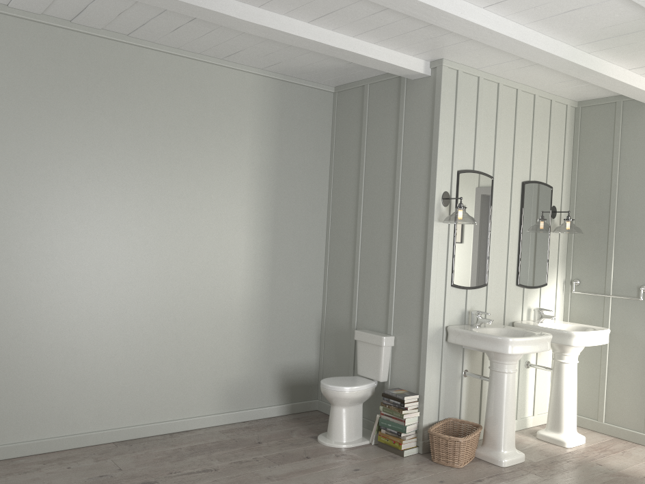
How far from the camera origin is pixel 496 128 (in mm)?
4706

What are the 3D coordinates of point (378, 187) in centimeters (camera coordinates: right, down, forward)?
(43, -42, 475)

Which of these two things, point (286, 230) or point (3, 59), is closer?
point (3, 59)

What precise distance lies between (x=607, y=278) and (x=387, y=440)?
2.34m

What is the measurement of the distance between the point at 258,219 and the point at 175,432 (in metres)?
1.72

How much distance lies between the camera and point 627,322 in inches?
198

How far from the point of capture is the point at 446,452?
409cm

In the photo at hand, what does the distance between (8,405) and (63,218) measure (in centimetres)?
121

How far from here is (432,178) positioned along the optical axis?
4.32m

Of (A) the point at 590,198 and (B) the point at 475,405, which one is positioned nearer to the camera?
(B) the point at 475,405

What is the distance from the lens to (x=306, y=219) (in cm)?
507

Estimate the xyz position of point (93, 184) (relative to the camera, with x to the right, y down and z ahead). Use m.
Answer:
(-1.52, -0.38, 3.93)

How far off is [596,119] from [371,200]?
211cm

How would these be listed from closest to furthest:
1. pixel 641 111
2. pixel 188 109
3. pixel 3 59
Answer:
pixel 3 59
pixel 188 109
pixel 641 111

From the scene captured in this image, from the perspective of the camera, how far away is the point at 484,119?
15.2 feet

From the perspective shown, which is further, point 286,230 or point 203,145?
point 286,230

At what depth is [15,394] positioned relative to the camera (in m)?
3.66

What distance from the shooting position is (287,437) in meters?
4.44

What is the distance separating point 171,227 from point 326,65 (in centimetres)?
168

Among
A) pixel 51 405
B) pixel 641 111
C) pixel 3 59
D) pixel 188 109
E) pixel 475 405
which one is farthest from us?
pixel 641 111

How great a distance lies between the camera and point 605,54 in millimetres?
4081

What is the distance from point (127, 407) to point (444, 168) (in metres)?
2.79

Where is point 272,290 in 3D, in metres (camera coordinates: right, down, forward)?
(-0.41, 0.40, 4.88)
